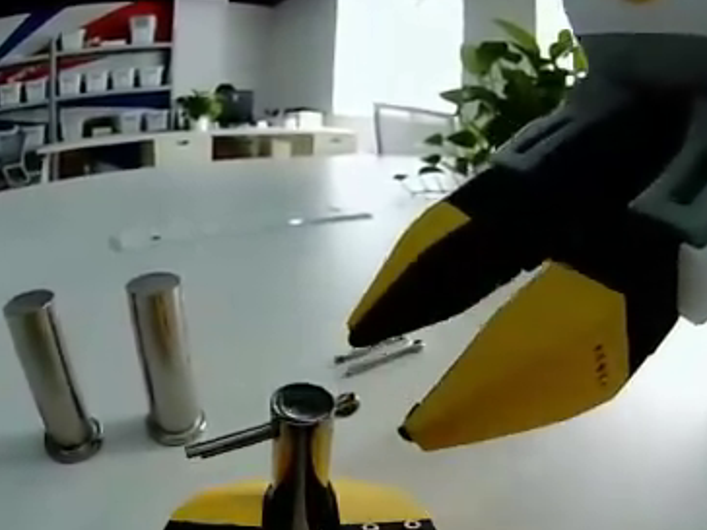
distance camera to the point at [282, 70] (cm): 508.6
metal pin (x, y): [302, 461]
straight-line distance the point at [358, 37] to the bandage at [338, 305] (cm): Not found.
